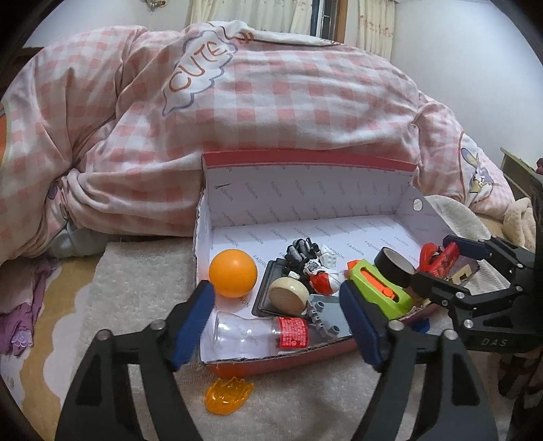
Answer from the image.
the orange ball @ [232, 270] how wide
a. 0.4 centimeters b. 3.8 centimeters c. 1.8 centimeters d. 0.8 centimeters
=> b.
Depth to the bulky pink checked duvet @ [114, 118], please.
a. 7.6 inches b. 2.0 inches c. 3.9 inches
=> a.
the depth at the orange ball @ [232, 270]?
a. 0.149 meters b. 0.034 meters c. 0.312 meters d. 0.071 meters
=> a.
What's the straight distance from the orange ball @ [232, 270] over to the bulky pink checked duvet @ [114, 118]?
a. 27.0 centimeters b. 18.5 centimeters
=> a.
